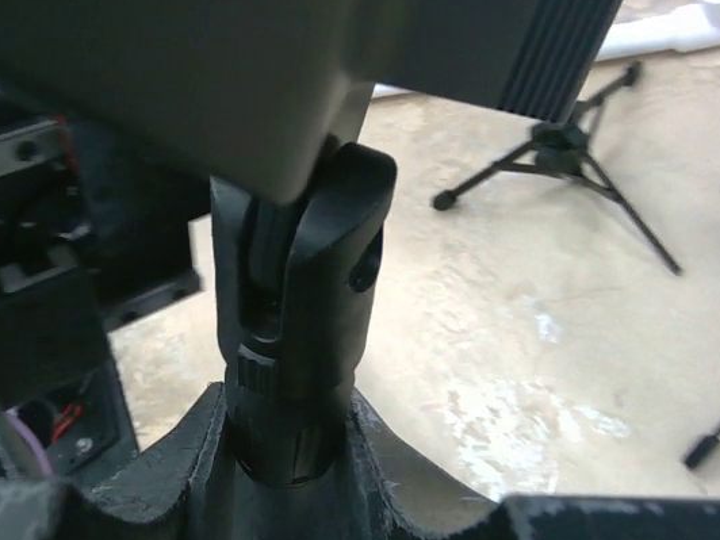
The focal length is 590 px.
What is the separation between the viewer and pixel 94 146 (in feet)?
0.466

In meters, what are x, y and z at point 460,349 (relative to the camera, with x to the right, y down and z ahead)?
(0.074, 0.060, 0.448)

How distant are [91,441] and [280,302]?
0.547m

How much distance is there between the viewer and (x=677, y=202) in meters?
0.438

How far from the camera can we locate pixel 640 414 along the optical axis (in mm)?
375

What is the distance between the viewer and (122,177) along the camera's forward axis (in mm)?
150

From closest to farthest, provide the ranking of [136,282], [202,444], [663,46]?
[202,444], [136,282], [663,46]

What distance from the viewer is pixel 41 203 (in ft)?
0.472

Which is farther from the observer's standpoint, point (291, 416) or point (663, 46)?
point (663, 46)

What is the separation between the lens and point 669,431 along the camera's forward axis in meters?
0.364

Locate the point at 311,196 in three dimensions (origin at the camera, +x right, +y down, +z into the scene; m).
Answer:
(-0.007, -0.010, 0.081)

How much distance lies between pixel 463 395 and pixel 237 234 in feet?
1.207

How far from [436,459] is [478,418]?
4.1 centimetres

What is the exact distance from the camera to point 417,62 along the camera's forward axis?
8.0 centimetres

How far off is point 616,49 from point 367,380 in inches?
13.38

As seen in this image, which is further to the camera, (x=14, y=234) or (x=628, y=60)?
(x=628, y=60)

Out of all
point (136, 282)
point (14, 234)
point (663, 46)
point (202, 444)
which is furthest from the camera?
point (663, 46)

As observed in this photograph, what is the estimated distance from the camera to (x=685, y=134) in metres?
0.463

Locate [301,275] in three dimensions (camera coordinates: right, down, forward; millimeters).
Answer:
(-8, 1, 82)

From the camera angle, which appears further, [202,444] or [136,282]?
[136,282]

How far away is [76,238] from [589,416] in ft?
1.109

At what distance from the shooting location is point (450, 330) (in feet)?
1.508

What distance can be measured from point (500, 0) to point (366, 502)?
0.069m
